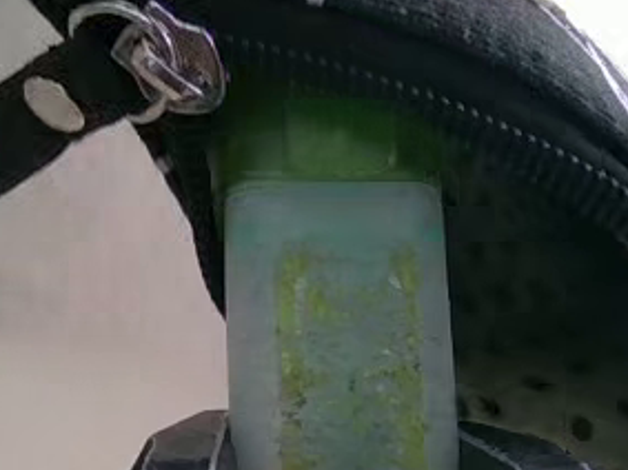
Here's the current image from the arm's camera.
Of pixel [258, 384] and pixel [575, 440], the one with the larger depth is pixel [575, 440].
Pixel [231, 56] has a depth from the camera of 0.082 m.
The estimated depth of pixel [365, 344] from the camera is 0.088 m.
